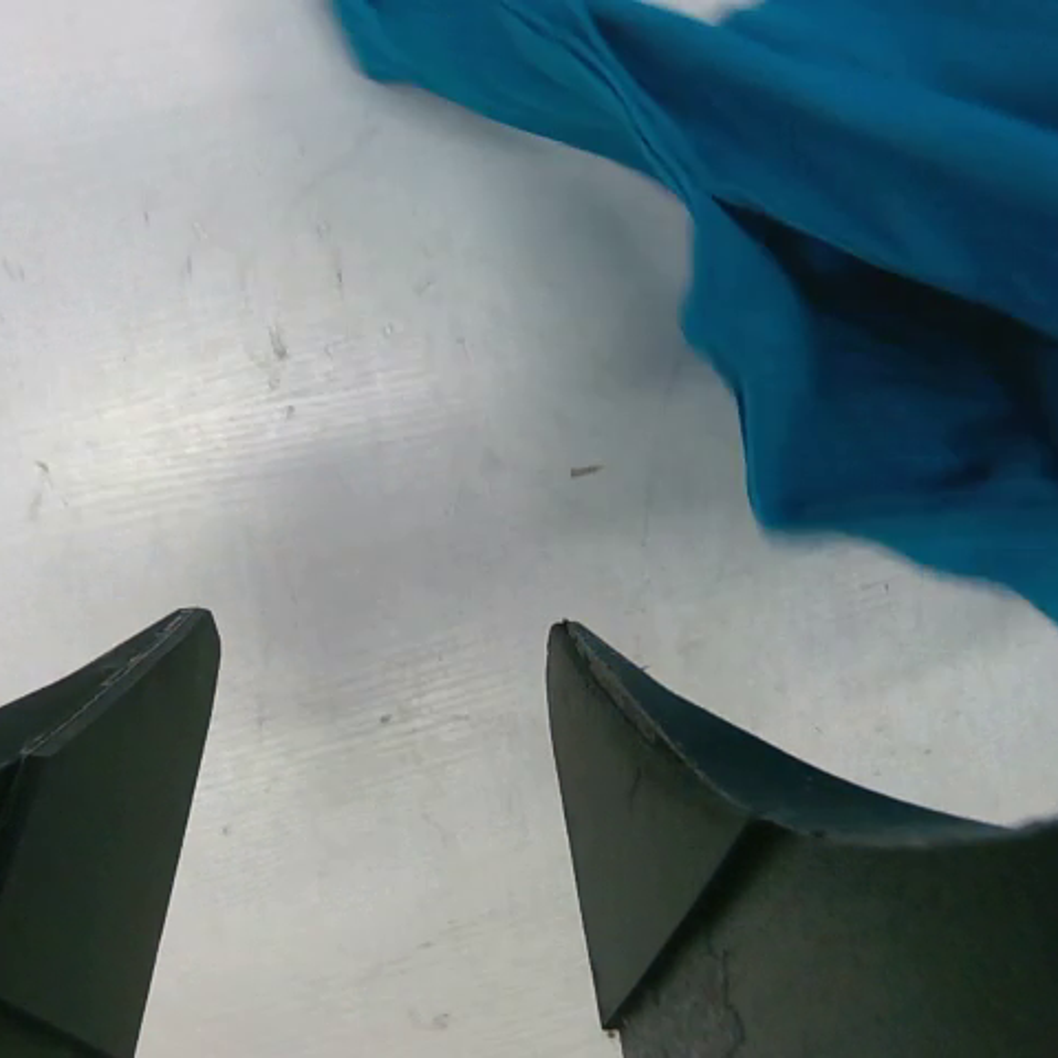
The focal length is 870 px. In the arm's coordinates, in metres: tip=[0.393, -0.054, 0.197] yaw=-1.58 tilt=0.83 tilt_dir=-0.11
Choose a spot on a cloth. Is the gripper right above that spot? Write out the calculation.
Cloth: at (845, 314)
Spot straight below the gripper: (346, 556)
Error right in the image ~ 0.186 m
Error up in the image ~ 0.093 m
Image right, in the arm's axes = (cos(yaw), sin(yaw)) = (cos(-1.58), sin(-1.58)) = (-0.009, -1.000)
Image up, in the arm's axes = (-sin(yaw), cos(yaw)) = (1.000, -0.009)
Move = error right * image right + error up * image up = 0.186 * (-0.009, -1.000) + 0.093 * (1.000, -0.009) = (0.091, -0.187) m
New position = tip + move = (0.393, -0.054) + (0.091, -0.187) = (0.484, -0.241) m
Length of the move = sqrt(0.091**2 + (-0.187)**2) = 0.208 m
Lined up (within 0.02 m)? 0.208 >= 0.02, so no
